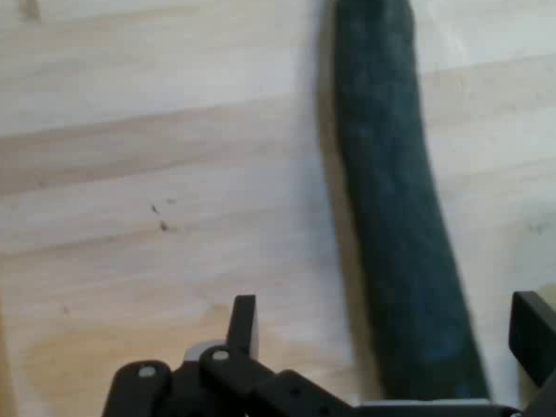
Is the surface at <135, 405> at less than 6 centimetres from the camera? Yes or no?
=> No.
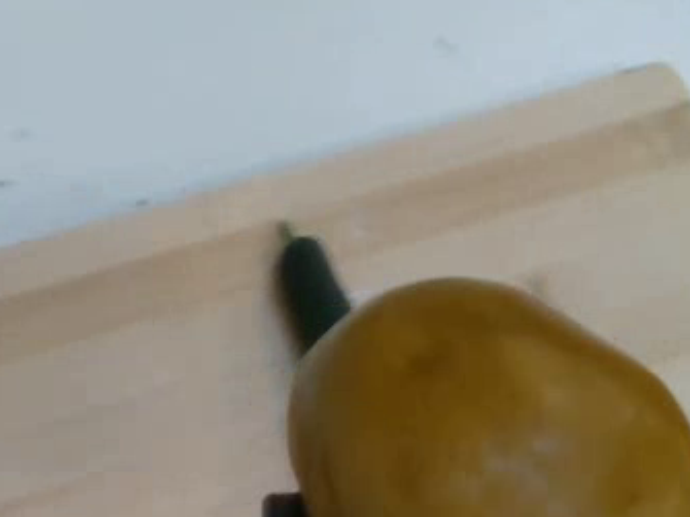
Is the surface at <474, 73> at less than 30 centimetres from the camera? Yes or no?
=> No.
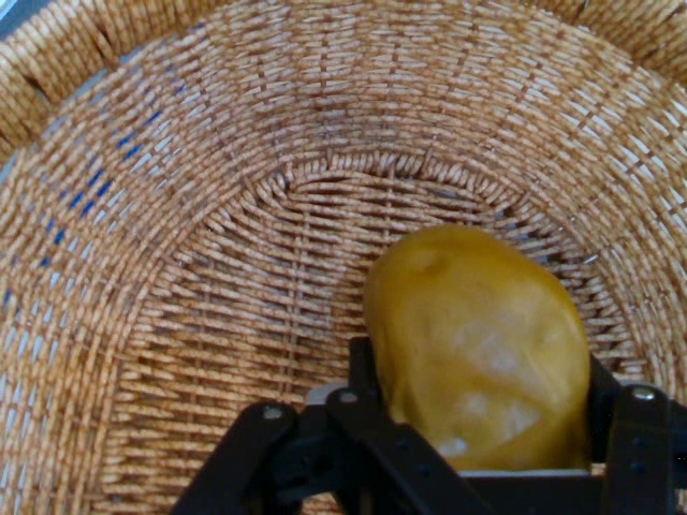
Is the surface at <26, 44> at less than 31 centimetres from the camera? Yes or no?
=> Yes.
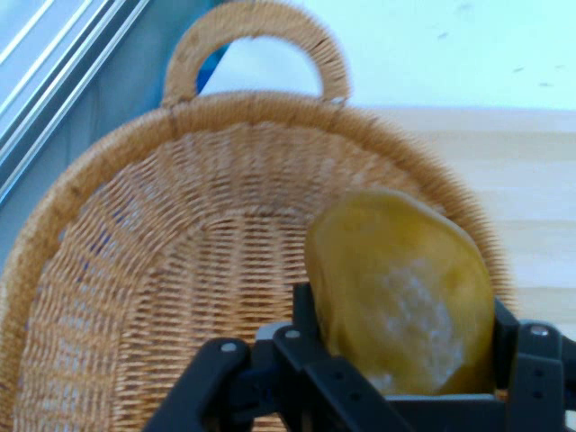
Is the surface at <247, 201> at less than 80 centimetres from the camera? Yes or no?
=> Yes.
